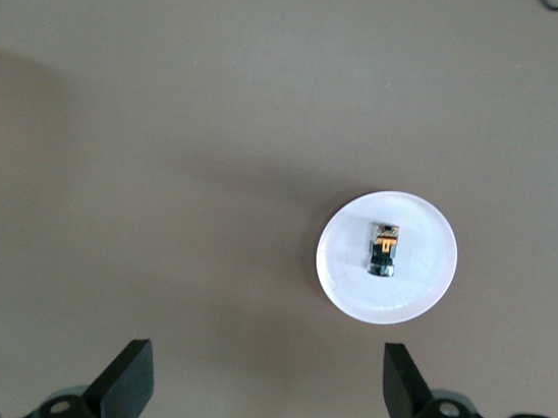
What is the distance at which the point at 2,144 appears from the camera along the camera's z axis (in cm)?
53.9

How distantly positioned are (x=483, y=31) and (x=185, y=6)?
14.22 inches

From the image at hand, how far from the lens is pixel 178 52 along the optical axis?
0.494 metres

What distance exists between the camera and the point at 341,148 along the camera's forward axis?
0.505 m

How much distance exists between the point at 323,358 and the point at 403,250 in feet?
0.655

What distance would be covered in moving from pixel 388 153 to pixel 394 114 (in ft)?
0.161

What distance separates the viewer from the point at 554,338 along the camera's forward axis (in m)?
0.540

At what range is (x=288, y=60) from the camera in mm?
486

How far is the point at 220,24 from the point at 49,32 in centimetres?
21.6

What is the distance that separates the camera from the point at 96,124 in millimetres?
523

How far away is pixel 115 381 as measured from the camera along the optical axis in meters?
0.122

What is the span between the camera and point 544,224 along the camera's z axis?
1.657 feet

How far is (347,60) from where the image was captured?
1.576 ft

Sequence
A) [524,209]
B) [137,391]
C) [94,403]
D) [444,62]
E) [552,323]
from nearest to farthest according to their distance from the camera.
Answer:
[94,403] → [137,391] → [444,62] → [524,209] → [552,323]

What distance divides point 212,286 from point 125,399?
1.435 feet

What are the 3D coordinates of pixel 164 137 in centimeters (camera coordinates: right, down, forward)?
(-14.9, -9.3, 52.0)

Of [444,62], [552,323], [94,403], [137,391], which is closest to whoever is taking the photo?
[94,403]

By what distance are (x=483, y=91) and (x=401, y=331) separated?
341 millimetres

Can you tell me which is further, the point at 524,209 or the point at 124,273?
the point at 124,273

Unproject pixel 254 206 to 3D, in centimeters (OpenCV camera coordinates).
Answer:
(-3.3, -0.3, 53.2)

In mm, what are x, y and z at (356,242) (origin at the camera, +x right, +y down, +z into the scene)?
(105, 45, 527)

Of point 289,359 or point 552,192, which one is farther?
point 289,359
